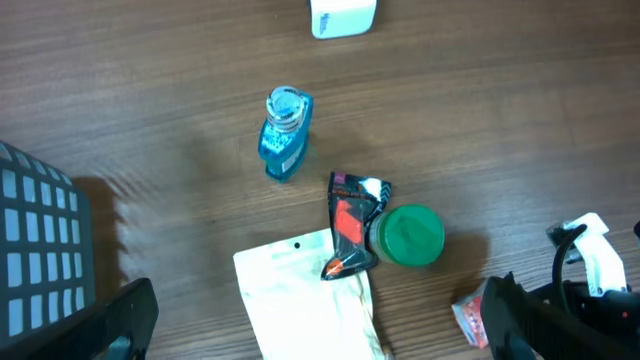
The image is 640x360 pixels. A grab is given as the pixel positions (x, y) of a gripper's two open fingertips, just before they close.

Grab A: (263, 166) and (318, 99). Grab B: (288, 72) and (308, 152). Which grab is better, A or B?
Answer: B

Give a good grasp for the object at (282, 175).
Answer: [[256, 97], [314, 141]]

